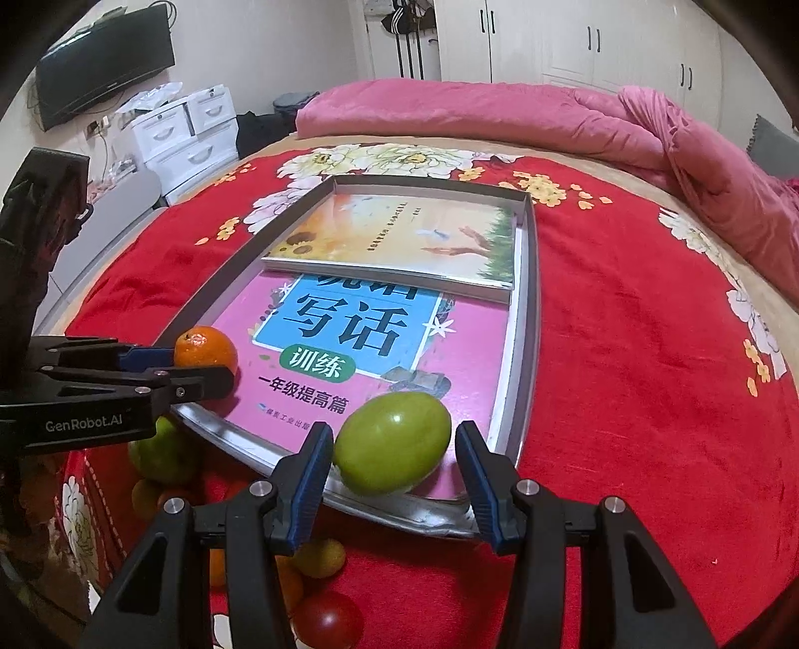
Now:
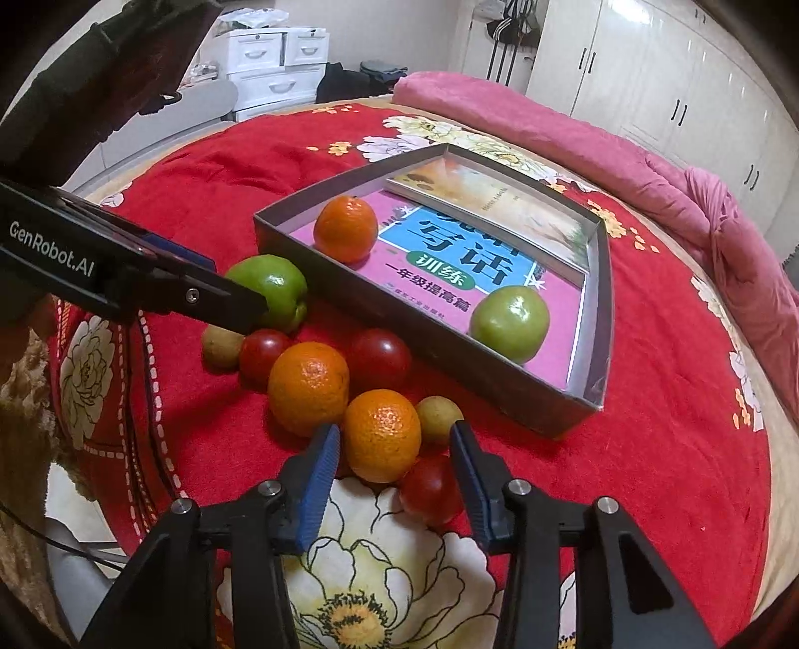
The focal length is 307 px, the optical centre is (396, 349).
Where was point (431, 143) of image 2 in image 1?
[322, 179]
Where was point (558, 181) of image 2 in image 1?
[474, 163]
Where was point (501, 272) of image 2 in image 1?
[390, 334]
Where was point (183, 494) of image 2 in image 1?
hidden
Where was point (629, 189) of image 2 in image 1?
[564, 137]
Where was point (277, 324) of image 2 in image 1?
[173, 482]
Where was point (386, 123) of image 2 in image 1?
[280, 172]
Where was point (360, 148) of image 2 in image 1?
[247, 220]
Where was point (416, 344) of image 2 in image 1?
hidden
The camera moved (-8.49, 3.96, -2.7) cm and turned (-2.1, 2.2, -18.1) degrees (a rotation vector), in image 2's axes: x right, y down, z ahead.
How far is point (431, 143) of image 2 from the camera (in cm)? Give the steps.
Match in image 1: (322, 179)
Lens distortion: too large to triangulate
Depth by eye ≈ 37.8 cm
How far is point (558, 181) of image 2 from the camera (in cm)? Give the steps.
Match in image 1: (474, 163)
Lens distortion: too large to triangulate
Depth by eye ≈ 37.9 cm
